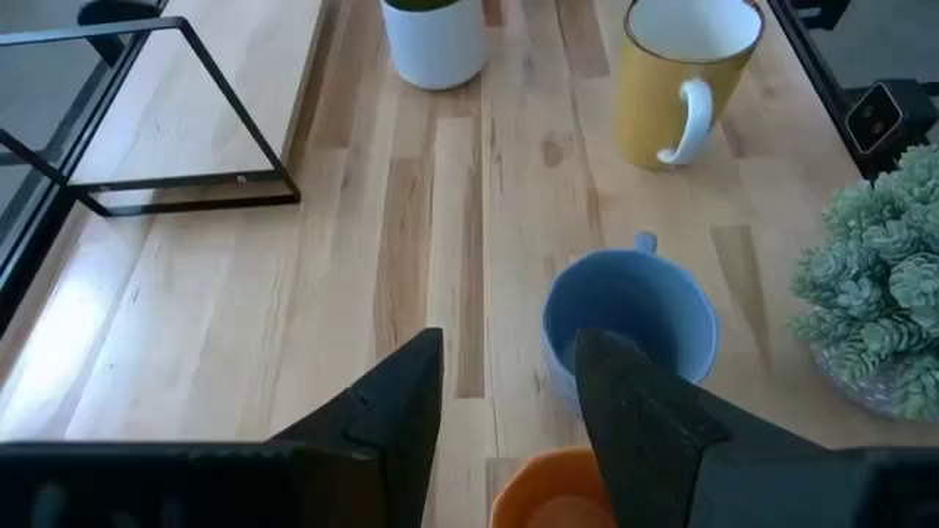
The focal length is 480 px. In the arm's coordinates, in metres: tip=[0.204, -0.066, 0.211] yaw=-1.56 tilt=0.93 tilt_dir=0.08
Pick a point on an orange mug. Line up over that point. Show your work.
Orange mug: at (550, 496)
Going straight down, the gripper lands at: (524, 474)
Offset right in the image ≈ 0.015 m
Offset up in the image ≈ -0.002 m
Image right, in the arm's axes = (cos(yaw), sin(yaw)) = (cos(-1.56), sin(-1.56)) = (0.011, -1.000)
Image up, in the arm's axes = (-sin(yaw), cos(yaw)) = (1.000, 0.011)
Move = offset right · image right + offset up · image up = 0.015 · (0.011, -1.000) + (-0.002) · (1.000, 0.011) = (-0.002, -0.015) m
Goal = tip + move = (0.204, -0.066) + (-0.002, -0.015) = (0.202, -0.081) m
Length of the move = √((-0.002)² + (-0.015)²) = 0.015 m
Lined up already (within 0.02 m)? 0.015 < 0.02, so yes
